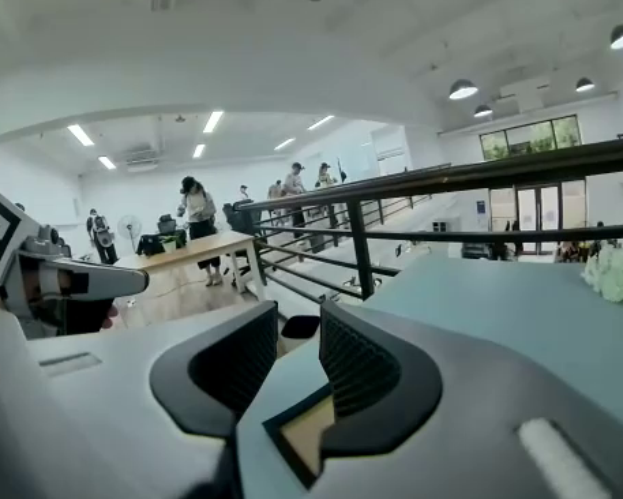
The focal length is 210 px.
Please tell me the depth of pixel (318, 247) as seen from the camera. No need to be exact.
Approximately 3.0 m.
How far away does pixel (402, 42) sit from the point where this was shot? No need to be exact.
Approximately 2.2 m.
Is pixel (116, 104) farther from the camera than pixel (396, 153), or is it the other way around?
Pixel (396, 153).
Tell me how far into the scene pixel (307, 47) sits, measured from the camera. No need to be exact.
Approximately 1.9 m.
